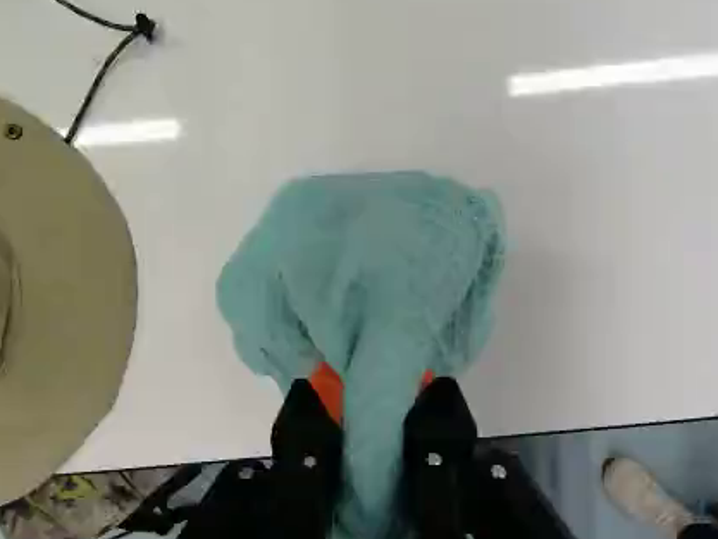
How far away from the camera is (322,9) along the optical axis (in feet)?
1.008

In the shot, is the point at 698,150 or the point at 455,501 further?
the point at 698,150

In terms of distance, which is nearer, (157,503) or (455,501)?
(455,501)

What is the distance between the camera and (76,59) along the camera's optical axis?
323 mm

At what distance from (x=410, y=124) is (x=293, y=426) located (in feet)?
0.792

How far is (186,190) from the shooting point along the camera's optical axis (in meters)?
0.310

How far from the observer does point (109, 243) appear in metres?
0.302

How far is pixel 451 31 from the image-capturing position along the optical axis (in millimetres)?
299

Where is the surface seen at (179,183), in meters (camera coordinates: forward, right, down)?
(0.311, -0.132, -0.063)

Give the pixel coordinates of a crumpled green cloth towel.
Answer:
(371, 271)

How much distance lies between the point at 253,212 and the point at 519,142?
0.640 feet

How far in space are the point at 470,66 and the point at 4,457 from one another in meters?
0.424

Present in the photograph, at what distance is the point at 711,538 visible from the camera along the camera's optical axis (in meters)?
0.835

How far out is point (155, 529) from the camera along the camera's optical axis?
1.075m

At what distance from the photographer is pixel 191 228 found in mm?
308

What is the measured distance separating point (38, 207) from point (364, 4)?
27.8cm

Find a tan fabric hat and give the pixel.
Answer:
[62, 262]

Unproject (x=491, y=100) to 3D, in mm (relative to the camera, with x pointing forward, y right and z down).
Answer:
(295, 93, -118)

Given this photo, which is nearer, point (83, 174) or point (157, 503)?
point (83, 174)
